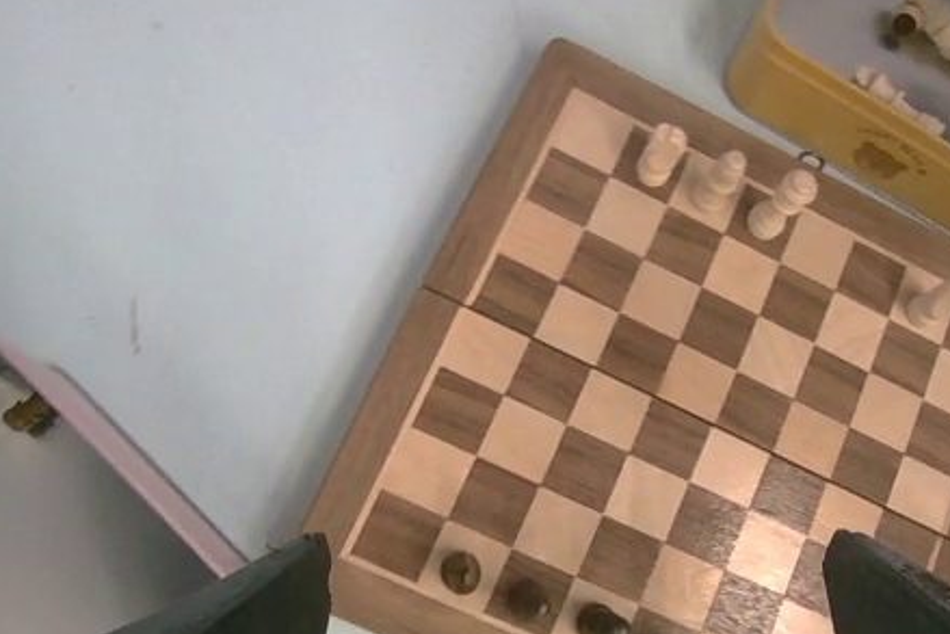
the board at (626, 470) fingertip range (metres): 0.226
